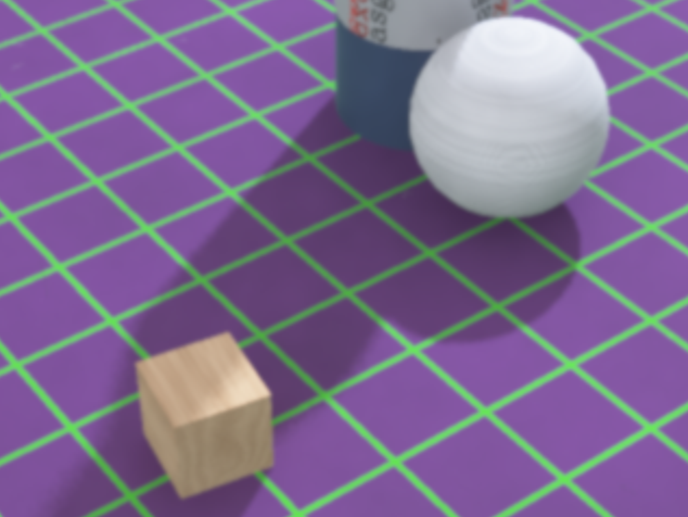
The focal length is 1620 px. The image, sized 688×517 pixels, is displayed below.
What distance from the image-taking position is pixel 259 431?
1.405 feet

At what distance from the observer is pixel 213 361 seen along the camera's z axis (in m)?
0.43

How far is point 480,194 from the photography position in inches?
19.54

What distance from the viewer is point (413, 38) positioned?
1.723 ft

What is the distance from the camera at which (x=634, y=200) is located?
1.741 feet

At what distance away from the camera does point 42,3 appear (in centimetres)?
63.2

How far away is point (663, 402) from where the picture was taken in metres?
0.46

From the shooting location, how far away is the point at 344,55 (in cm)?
54.9

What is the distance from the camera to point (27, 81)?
1.931 feet

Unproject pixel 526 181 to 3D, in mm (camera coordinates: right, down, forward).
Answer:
(55, -23, 490)
